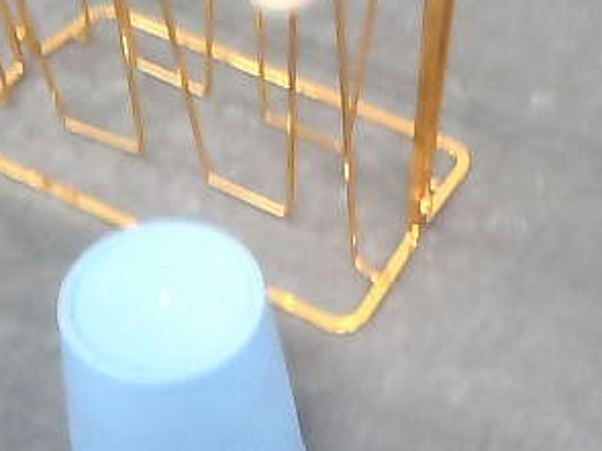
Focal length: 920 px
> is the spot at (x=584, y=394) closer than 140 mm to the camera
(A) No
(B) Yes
(A)
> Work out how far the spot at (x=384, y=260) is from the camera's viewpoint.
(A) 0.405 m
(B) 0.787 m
(A)
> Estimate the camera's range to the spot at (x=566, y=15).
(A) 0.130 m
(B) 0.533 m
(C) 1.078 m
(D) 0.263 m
(B)
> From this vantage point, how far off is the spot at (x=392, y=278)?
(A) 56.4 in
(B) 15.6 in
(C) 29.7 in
(B)
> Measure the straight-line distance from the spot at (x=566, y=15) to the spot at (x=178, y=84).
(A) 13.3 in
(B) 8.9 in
(B)
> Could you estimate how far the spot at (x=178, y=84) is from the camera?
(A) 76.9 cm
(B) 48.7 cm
(B)
